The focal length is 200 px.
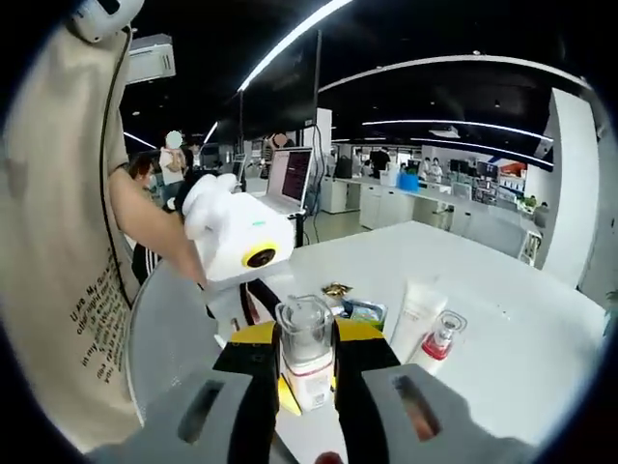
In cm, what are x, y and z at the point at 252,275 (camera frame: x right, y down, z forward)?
(-4.5, 3.7, 16.0)

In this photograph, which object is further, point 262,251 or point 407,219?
point 407,219

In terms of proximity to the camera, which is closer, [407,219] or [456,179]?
[407,219]

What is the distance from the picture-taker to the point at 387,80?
2.57 metres

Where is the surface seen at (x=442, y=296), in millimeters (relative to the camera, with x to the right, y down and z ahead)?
(154, 75, 186)

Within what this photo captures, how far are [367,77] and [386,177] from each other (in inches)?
71.95

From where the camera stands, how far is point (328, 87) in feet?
10.44

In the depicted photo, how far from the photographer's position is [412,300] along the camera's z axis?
21.7cm

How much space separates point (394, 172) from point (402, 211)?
2.067 ft

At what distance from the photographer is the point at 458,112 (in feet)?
9.11

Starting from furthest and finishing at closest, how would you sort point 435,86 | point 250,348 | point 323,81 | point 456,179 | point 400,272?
point 456,179 → point 323,81 → point 435,86 → point 400,272 → point 250,348

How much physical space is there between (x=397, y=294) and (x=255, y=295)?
17.07 inches

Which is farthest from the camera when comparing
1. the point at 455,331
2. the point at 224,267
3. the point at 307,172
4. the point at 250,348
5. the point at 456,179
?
the point at 456,179

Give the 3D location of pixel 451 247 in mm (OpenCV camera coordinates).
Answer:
(652, 77, 751)

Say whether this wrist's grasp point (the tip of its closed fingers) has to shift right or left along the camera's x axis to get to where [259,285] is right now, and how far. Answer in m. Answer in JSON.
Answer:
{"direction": "left", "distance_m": 0.053}

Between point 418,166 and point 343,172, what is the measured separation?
268.2 cm

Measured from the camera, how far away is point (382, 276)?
56.7cm

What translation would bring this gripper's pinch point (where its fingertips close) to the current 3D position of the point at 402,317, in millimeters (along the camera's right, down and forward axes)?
(113, 58, 101)

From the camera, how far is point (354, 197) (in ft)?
12.54

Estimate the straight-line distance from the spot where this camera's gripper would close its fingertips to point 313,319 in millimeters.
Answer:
30

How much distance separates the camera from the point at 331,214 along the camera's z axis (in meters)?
3.95

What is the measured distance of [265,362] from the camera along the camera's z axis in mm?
66

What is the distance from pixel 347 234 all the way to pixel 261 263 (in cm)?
278.4

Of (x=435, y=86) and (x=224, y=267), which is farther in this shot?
(x=435, y=86)

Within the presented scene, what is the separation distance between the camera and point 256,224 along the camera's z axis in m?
0.13

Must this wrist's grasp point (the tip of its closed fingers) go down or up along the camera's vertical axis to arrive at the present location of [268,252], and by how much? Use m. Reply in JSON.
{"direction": "up", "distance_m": 0.041}

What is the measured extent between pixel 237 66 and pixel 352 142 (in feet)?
12.41
